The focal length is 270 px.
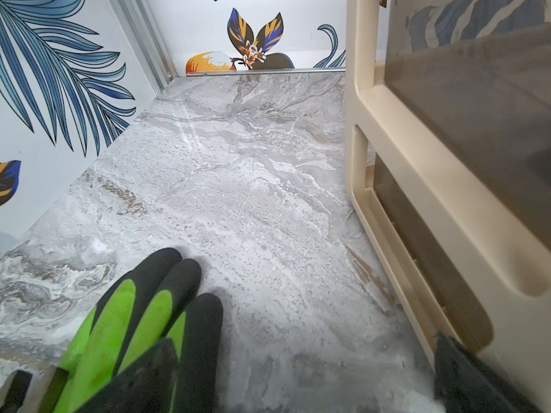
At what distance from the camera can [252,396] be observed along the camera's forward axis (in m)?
0.146

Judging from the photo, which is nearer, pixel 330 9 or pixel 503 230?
pixel 503 230

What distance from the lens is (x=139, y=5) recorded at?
0.408 metres

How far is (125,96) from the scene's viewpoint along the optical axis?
0.421 metres

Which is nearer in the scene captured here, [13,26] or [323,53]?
[13,26]

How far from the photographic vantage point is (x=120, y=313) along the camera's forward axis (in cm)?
16.8

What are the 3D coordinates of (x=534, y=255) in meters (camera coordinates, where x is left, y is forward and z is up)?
(-0.073, 0.068, -0.013)

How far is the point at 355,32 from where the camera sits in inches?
4.96

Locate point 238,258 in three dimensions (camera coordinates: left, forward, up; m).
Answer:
(0.026, 0.202, -0.035)

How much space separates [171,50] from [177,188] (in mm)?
318

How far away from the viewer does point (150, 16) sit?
423mm

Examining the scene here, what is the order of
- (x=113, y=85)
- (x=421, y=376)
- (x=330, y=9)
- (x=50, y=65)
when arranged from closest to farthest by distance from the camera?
1. (x=421, y=376)
2. (x=50, y=65)
3. (x=330, y=9)
4. (x=113, y=85)

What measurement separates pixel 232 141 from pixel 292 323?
197 mm

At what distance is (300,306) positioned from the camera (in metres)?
0.170

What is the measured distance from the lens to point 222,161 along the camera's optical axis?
0.913 feet

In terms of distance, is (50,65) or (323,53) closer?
(50,65)

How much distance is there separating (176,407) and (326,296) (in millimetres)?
92

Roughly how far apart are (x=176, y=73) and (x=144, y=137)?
197 mm

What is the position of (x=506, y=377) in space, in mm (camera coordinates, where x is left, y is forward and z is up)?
(-67, 72, -46)

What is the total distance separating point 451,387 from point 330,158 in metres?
0.195

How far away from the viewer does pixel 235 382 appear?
15.2cm

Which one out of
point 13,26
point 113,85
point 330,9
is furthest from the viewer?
point 113,85

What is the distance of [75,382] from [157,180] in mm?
163
